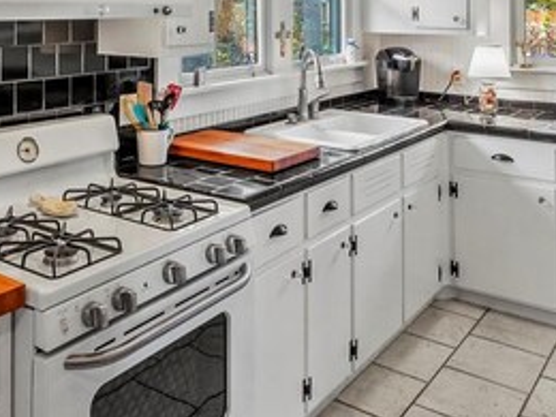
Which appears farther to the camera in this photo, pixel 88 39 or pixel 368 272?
pixel 368 272

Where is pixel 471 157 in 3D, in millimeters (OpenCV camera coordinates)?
(996, -282, 3839)

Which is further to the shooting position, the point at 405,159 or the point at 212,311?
the point at 405,159

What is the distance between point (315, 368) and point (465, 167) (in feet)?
5.34

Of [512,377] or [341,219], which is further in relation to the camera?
[512,377]

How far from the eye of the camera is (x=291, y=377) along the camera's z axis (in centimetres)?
259

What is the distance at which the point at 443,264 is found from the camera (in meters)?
3.95

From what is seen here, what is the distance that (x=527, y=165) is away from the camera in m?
3.70

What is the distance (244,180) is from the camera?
7.90 feet

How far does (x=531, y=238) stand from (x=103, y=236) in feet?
8.44

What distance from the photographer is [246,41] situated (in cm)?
340

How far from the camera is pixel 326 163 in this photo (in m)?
2.71

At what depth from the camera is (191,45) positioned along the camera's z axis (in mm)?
2517

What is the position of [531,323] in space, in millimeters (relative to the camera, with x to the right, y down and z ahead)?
(1276, 570, 3905)

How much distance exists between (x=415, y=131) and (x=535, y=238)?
86 centimetres

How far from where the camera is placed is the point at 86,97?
8.08 ft

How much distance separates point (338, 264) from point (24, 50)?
1.42 metres

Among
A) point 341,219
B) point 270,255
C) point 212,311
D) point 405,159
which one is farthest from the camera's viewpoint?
point 405,159

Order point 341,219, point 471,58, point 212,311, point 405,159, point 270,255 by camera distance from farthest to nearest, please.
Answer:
1. point 471,58
2. point 405,159
3. point 341,219
4. point 270,255
5. point 212,311

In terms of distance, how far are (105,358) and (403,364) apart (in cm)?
207

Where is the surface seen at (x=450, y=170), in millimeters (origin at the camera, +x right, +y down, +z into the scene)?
(904, -220, 3914)

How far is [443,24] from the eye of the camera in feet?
13.7

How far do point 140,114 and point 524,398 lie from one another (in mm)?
1976
